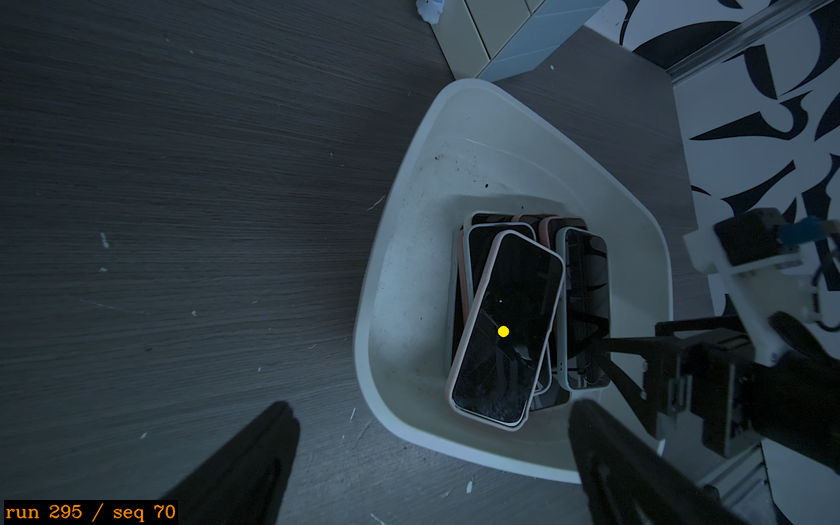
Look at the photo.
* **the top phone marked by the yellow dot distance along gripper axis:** 12.7 cm
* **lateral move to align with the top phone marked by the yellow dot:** 6.6 cm right
